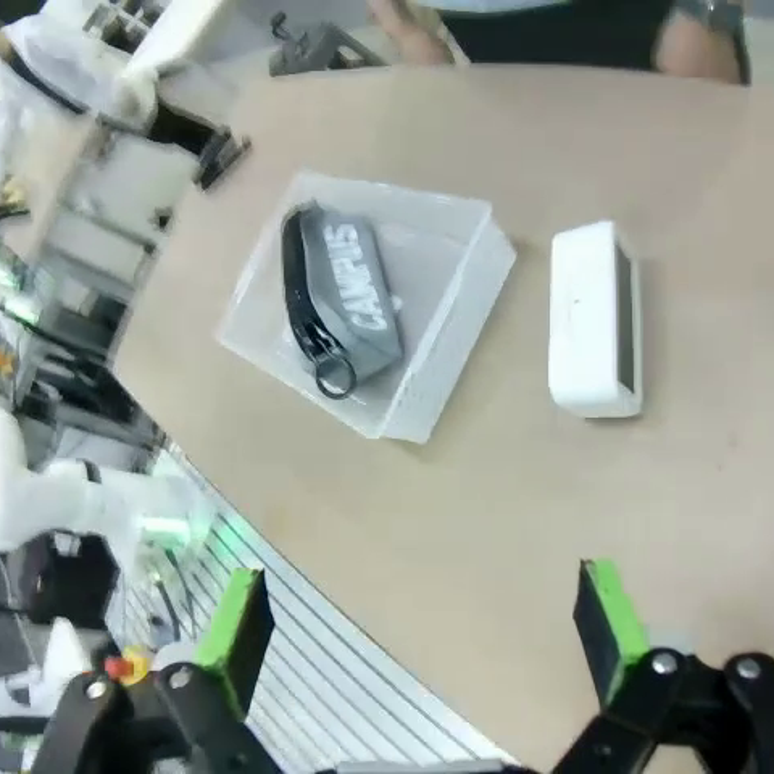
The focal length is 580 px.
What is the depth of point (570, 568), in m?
0.409
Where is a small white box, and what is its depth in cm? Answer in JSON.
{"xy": [400, 402], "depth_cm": 46.3}
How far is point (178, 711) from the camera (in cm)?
8.1
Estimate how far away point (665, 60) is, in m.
0.495
